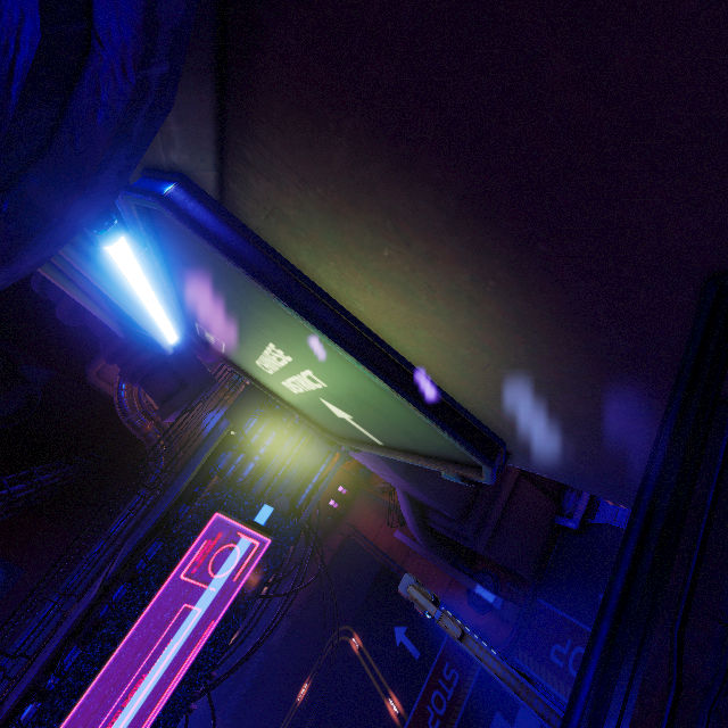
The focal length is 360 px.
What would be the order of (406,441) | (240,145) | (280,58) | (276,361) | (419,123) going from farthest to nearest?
(276,361) > (406,441) > (240,145) > (280,58) > (419,123)

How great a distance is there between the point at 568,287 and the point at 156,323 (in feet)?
24.6

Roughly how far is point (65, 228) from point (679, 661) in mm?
2780

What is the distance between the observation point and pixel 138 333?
13.8 meters

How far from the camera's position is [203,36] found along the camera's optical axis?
95.7 inches

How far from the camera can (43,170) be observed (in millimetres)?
1107

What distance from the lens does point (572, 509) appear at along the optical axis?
58.5 ft

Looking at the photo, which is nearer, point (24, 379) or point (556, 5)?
point (556, 5)

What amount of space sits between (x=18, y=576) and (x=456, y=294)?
178 ft

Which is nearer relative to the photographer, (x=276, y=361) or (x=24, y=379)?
(x=276, y=361)

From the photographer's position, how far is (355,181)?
2879 millimetres

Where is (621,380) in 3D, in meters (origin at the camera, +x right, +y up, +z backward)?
(2.15, -0.14, -3.04)

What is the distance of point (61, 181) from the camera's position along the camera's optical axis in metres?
1.11

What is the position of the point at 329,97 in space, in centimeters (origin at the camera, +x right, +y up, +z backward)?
(-23, 175, -239)

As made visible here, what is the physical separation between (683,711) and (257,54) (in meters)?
4.58

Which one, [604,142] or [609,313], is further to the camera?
[609,313]

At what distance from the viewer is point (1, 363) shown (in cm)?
4006

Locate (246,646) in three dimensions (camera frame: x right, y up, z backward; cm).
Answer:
(-1092, -2621, -3375)

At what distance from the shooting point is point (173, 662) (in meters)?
12.0

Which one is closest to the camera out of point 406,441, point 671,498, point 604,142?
point 671,498

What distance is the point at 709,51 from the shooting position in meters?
1.34

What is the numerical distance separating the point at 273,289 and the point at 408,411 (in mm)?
2351

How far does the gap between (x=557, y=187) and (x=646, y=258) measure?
665 millimetres
